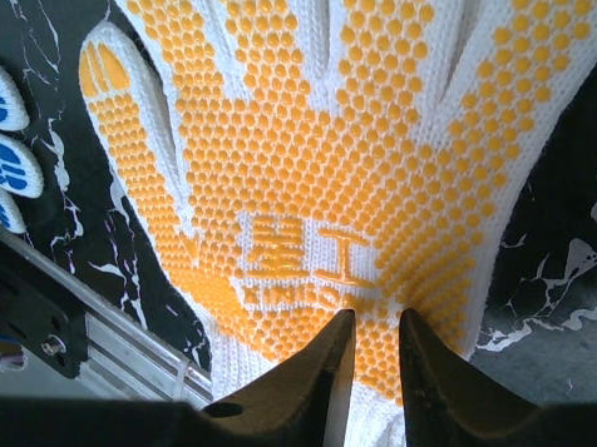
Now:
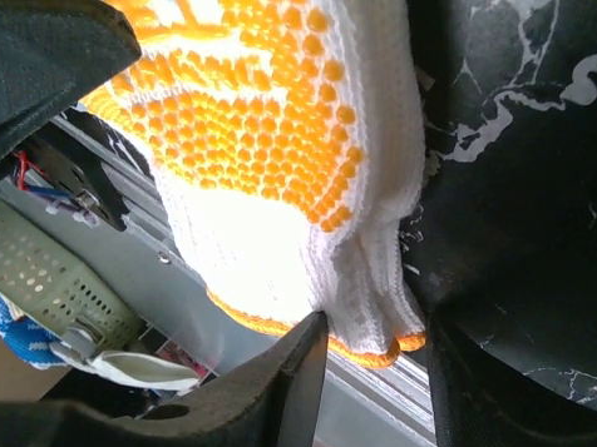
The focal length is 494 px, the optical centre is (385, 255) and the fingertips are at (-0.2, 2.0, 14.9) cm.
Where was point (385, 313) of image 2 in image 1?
out of view
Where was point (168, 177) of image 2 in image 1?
[253, 354]
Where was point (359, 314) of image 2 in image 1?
out of view
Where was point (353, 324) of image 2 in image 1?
out of view
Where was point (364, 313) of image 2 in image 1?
out of view
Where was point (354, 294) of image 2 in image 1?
out of view
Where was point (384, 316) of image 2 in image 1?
out of view
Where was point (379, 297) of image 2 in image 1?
out of view
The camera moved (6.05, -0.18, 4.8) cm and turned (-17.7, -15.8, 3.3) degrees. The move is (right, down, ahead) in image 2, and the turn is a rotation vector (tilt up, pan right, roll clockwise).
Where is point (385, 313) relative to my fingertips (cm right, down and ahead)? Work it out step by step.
In image 1: out of view, so can't triangulate
Depth ≈ 13.8 cm
Right of the camera = (x − centre x) × depth / focal length = (385 − 385) × 13.8 / 494 = 0.0 cm
Down from the camera = (y − centre y) × depth / focal length = (313 − 255) × 13.8 / 494 = 1.6 cm
Offset = (right, down, depth) − fingertips = (0.0, 1.6, 13.8) − (-0.2, 2.0, 14.9) = (0.2, -0.4, -1.1) cm
Between the fingers? maybe
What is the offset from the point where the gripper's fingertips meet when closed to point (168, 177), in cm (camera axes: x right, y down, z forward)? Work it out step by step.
In image 1: (253, 354)
Lens distortion: small
Corrected for the turn = (253, 354) rotated by (17.7, 15.8, -3.3) degrees = (395, 202)
Shift in x = 395 − 168 = 227 px
Pixels from centre = 395 − 385 = 10 px
Depth = (focal length × move right − pixels from centre × move ahead) / shift = (494 × 6.05 − 10 × 4.8) / 227 = (2988.7 − 48) / 227 = 2940.7 / 227 = 13.0 cm
Right of the camera = (x − centre x) × depth / focal length = (168 − 385) × 13.0 / 494 = -5.7 cm
Down from the camera = (y − centre y) × depth / focal length = (177 − 255) × 13.0 / 494 = -2.1 cm
Offset = (right, down, depth) − fingertips = (-5.7, -2.1, 13.0) − (-0.2, 2.0, 14.9) = (-5.5, -4.1, -1.9) cm
Between the fingers? no
